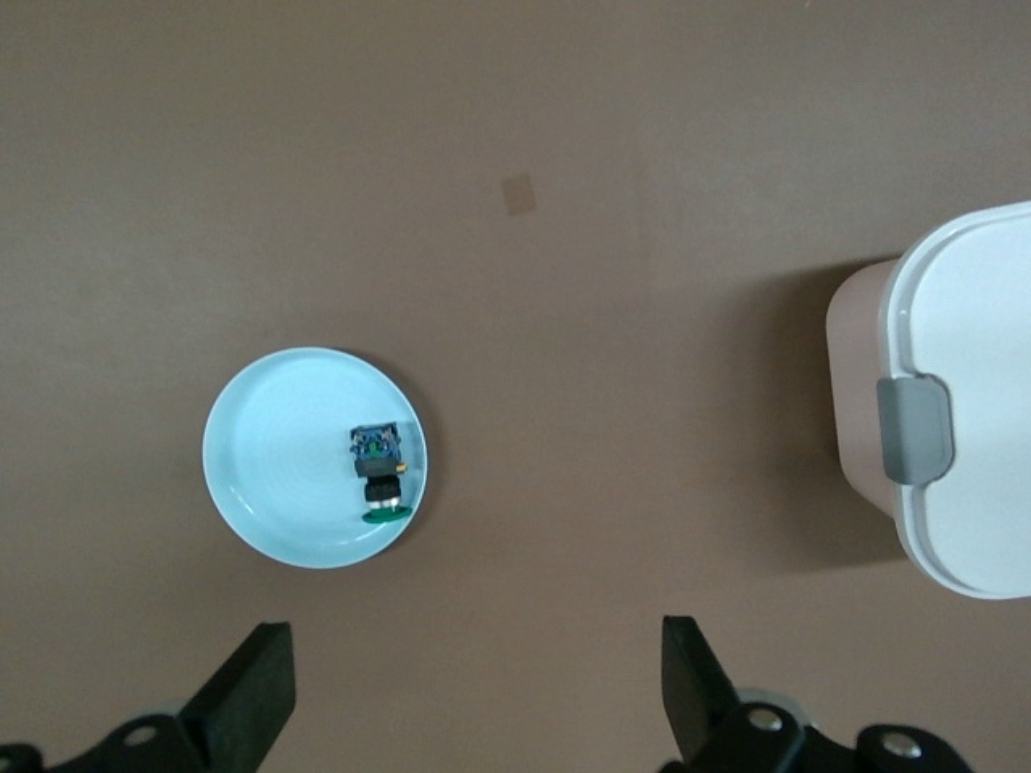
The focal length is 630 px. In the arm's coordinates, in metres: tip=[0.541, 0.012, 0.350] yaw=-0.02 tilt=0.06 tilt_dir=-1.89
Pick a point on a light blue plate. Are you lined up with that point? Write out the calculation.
Light blue plate: pixel (284, 483)
Where the gripper would land: (516, 404)
Gap right in the image: about -0.198 m
Gap up in the image: about -0.065 m
Image right, in the arm's axes = (cos(yaw), sin(yaw)) = (cos(-0.02), sin(-0.02)) = (1.000, -0.020)
Image up, in the arm's axes = (-sin(yaw), cos(yaw)) = (0.020, 1.000)
Move = gap right * image right + gap up * image up = -0.198 * (1.000, -0.020) + (-0.065) * (0.020, 1.000) = (-0.199, -0.061) m
Target = tip + move = (0.541, 0.012) + (-0.199, -0.061) = (0.342, -0.049) m
Length of the move = sqrt((-0.199)^2 + (-0.061)^2) = 0.208 m
Lined up (within 0.02 m)? 0.208 >= 0.02, so no
